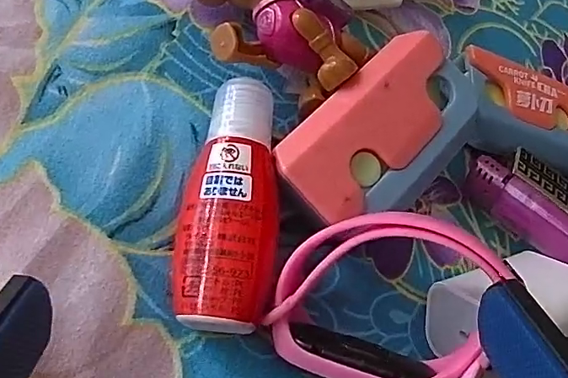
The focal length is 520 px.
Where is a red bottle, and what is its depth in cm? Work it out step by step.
Pixel: (227, 217)
Edges: (182, 200), (277, 209)
Apparent span = √((277 - 182)² + (209 - 200)²) = 95 px
Actual span ≈ 2.6 cm
Depth = focal length · actual span / apparent span = 520 · 2.6 / 95 = 14.2 cm
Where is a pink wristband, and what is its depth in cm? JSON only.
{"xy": [461, 369], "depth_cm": 11.4}
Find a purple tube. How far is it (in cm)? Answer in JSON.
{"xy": [503, 194], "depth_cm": 16.0}
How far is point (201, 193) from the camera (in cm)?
13.9
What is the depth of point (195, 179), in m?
0.144
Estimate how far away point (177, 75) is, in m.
0.171
